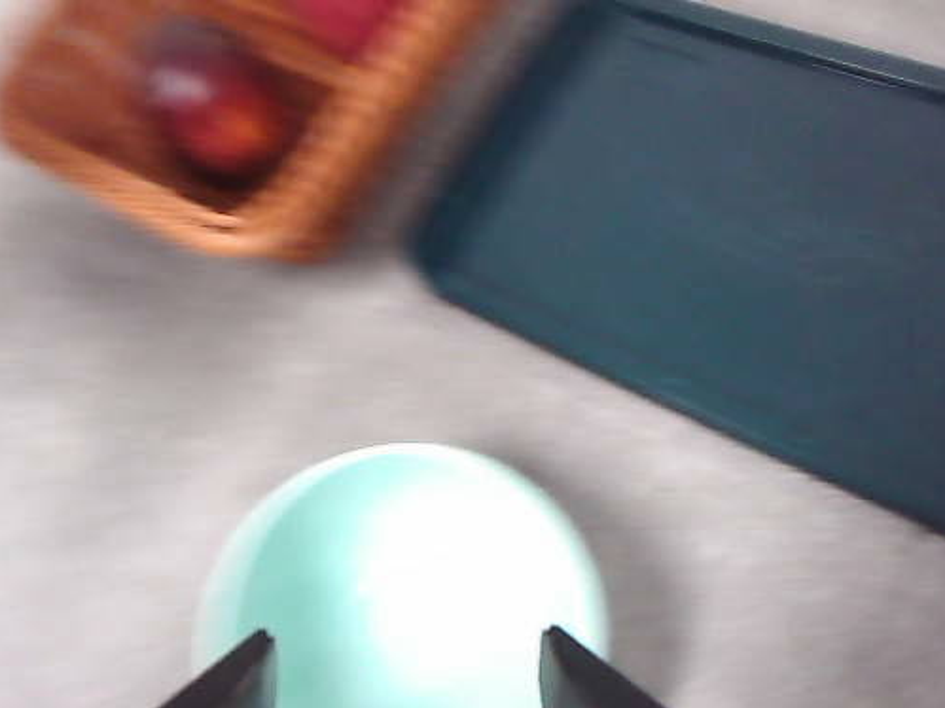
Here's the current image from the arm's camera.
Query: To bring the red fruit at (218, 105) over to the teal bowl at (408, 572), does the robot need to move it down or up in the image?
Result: Down.
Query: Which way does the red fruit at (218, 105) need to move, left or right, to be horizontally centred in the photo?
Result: Right.
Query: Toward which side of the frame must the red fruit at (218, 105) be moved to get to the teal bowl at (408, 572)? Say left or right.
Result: Right.
